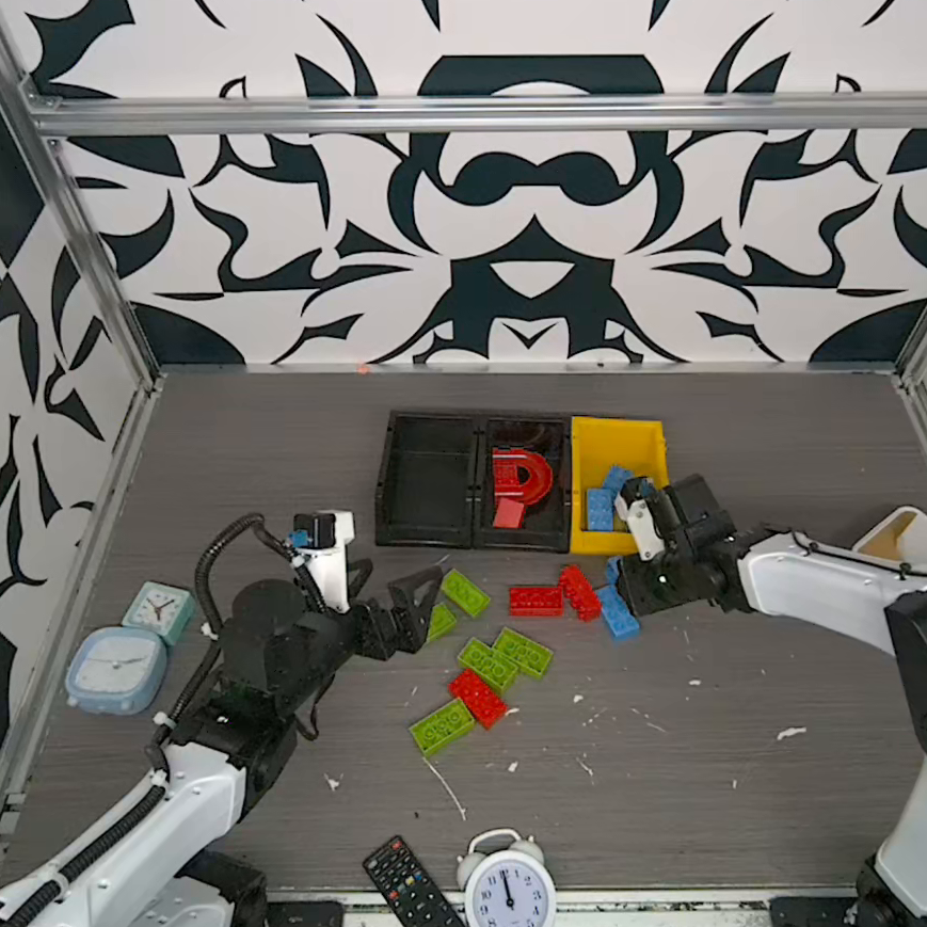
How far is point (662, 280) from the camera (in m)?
1.174
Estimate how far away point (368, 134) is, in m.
1.002
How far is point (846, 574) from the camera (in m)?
0.602
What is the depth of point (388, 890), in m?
0.776
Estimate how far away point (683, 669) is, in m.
0.944
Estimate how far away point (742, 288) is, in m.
1.196
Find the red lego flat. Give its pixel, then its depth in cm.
(526, 601), 97.9 cm
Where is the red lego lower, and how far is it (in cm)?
(488, 707), 88.8 cm
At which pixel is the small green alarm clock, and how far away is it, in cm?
(168, 610), 95.5 cm
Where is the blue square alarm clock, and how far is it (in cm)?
(110, 670), 89.8 cm
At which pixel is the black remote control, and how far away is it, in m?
(422, 910), 0.759 m
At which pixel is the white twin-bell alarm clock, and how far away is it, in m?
(505, 876), 0.768 m
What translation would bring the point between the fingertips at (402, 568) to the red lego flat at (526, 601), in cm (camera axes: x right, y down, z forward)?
13.3, 6.1, 14.9
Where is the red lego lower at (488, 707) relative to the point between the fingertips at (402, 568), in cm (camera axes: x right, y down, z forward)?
8.7, 16.1, 5.8
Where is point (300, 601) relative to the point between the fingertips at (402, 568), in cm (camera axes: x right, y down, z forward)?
-6.2, 0.2, -18.0
